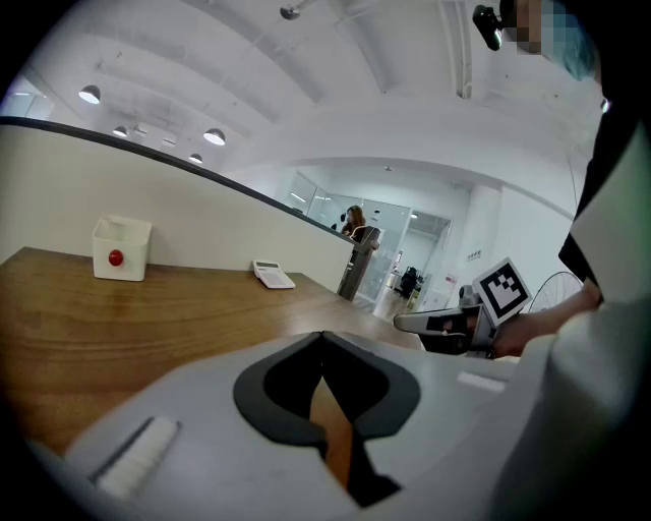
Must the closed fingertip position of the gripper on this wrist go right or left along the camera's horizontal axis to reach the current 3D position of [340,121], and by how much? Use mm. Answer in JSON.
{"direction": "right", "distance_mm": 279}

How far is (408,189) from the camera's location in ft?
10.254

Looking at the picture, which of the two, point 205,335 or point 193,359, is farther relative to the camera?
point 205,335

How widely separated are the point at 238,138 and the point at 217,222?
4910 mm

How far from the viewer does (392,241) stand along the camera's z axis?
3405mm

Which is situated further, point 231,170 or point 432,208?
point 231,170

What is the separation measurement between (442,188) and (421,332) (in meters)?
3.941

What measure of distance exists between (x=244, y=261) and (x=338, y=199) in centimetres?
423.7

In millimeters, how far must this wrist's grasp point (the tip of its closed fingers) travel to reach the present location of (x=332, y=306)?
412

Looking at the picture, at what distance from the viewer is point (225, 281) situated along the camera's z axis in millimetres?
390

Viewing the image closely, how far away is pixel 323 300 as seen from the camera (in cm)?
53.4

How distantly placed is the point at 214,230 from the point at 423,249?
4642mm

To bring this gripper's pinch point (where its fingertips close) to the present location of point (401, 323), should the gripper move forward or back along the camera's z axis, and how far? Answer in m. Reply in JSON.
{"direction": "forward", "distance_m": 0.098}

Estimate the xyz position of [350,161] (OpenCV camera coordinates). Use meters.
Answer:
(0.413, -1.480, 2.088)

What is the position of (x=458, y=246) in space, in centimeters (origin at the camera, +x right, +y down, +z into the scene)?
(277.0, -24.2, 255.4)

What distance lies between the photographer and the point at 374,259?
3610 millimetres

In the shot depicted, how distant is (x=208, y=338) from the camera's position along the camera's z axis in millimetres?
194

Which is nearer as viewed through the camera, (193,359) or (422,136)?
(193,359)

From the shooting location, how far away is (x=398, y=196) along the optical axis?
10.795 feet

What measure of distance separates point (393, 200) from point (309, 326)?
12.459ft

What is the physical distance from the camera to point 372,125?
1.758 meters

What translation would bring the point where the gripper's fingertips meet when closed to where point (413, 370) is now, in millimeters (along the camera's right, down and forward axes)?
(32, -3, -56)

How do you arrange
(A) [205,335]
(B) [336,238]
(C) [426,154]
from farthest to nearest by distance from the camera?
(C) [426,154] → (B) [336,238] → (A) [205,335]

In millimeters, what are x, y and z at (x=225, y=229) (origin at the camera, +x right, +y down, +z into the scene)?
(-298, -89, 418)

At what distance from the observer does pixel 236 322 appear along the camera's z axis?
0.262m

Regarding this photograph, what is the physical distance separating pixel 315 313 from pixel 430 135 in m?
2.283

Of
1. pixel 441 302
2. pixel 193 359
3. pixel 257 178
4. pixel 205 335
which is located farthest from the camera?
pixel 257 178
